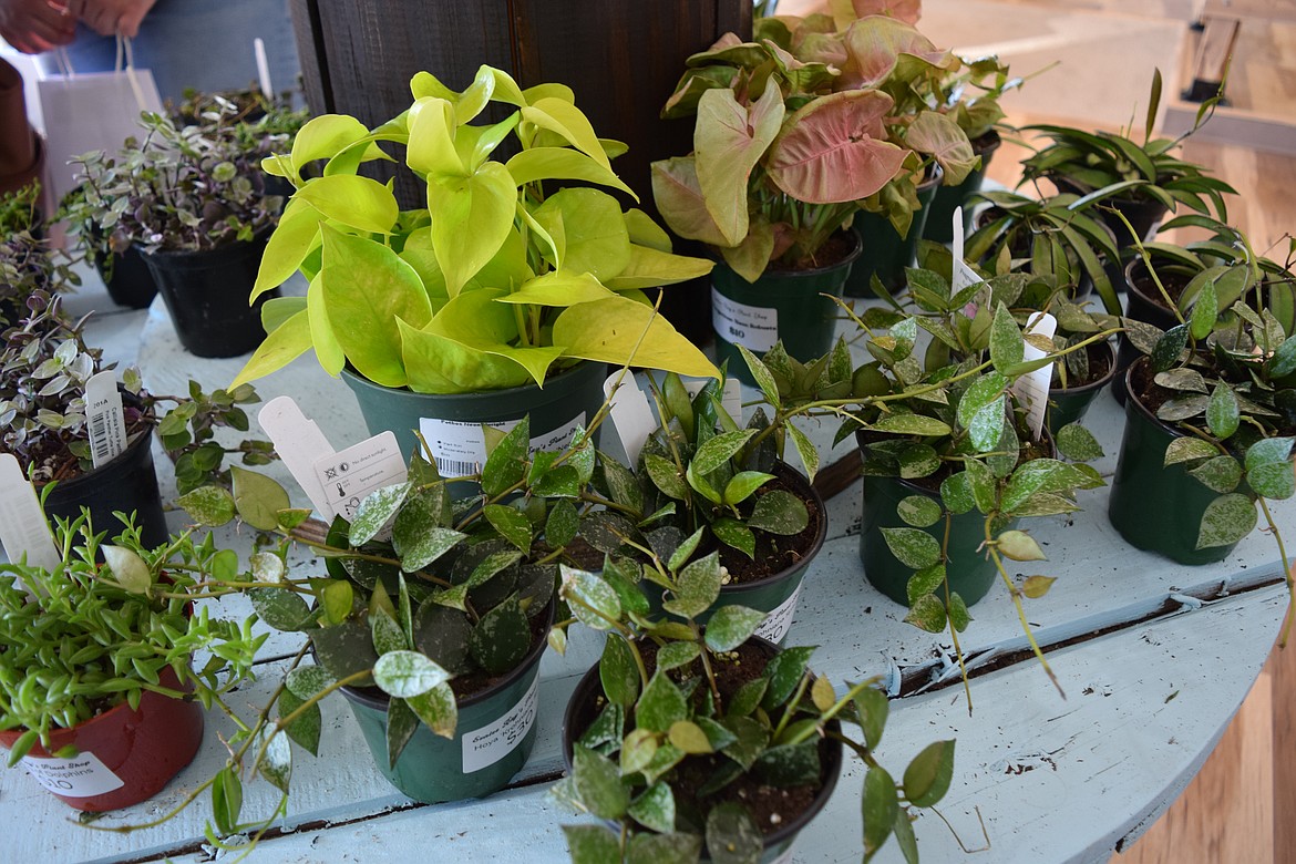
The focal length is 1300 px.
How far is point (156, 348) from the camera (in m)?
1.109
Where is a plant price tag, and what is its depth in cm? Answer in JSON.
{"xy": [472, 442], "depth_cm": 80.4}
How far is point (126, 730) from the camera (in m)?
0.690
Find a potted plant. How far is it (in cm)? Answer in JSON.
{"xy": [470, 268], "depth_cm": 72.5}
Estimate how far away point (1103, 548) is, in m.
0.868
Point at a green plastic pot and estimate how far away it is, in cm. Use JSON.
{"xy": [474, 411], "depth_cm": 78.8}
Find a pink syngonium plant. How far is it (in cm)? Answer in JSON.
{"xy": [803, 135], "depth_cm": 83.8}
